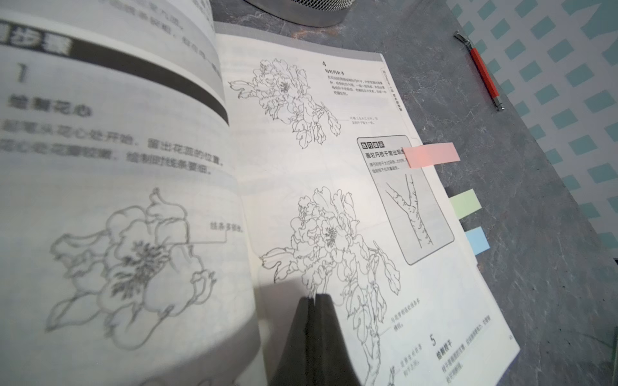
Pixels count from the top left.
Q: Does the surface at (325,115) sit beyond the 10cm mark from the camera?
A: Yes
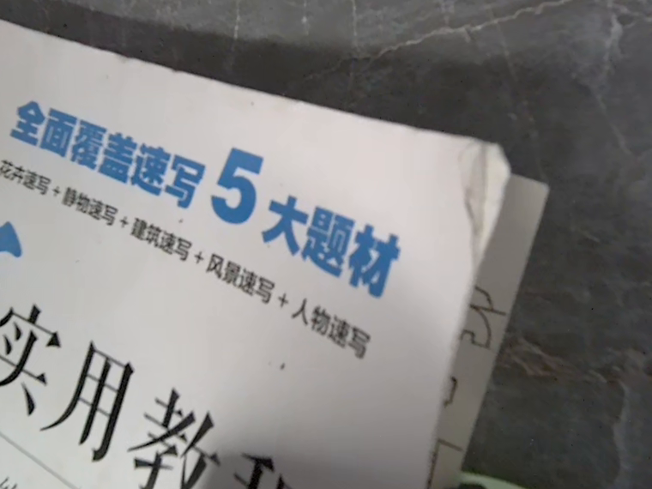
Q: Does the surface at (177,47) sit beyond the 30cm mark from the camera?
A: No
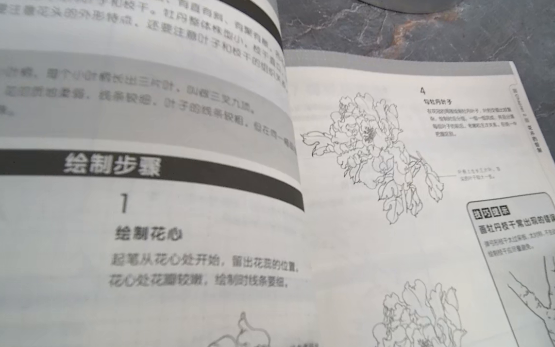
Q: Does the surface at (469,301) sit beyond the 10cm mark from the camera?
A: Yes
